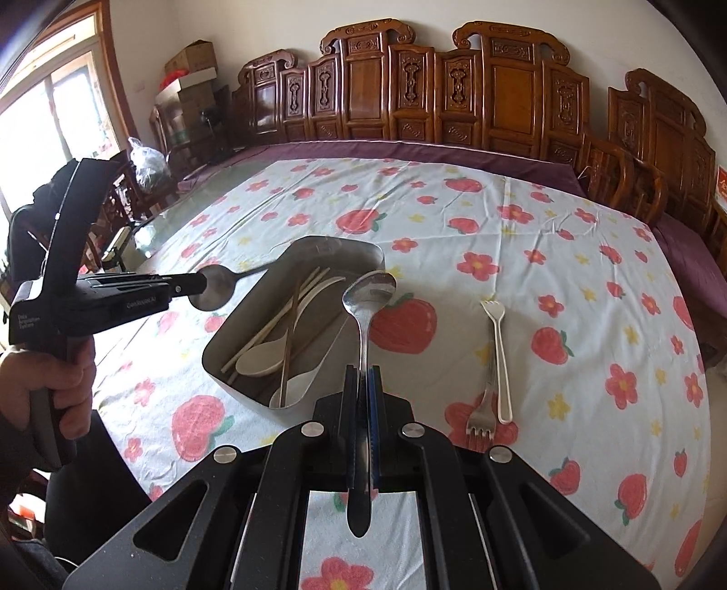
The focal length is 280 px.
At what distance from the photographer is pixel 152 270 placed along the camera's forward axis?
0.468m

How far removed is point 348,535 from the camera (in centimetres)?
16.3

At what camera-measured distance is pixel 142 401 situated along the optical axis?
26.1 centimetres

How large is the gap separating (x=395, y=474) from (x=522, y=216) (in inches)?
19.28

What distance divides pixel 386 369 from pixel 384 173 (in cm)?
48.0

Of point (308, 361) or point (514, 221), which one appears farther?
point (514, 221)

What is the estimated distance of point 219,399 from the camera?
25.9 cm

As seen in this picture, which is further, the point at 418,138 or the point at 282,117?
the point at 282,117

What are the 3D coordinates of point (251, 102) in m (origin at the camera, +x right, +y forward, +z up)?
(-0.730, 1.380, 1.347)

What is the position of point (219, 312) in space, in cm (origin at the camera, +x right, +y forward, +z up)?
(-19.5, 34.9, -0.9)

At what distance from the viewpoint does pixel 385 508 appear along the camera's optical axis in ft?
0.581

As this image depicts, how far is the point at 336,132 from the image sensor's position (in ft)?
4.195

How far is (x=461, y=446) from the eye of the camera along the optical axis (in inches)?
8.00

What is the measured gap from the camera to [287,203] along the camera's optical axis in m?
0.542

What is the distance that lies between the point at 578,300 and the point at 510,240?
0.141 m

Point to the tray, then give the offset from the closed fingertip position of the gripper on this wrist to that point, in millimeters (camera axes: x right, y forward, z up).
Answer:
[227,359], offset (-142, 137, -19)

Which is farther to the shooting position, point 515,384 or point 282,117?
point 282,117

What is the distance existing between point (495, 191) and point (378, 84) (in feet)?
3.341
